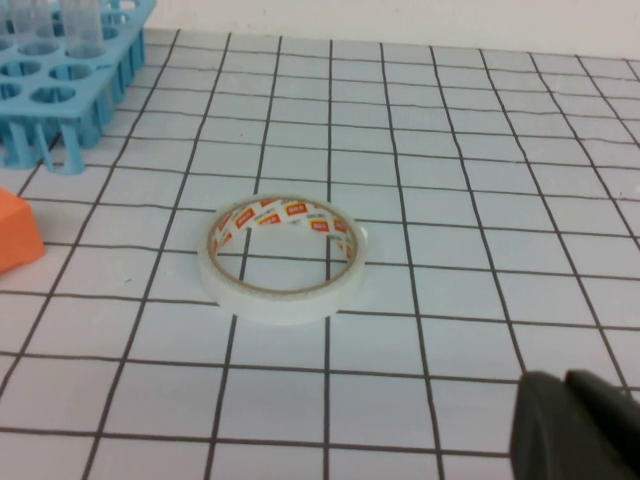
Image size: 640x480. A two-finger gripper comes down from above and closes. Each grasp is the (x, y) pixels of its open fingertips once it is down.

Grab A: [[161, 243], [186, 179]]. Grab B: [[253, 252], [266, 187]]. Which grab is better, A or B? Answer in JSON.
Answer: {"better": "B", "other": "misses"}

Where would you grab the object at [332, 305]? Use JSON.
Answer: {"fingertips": [[181, 254], [239, 257]]}

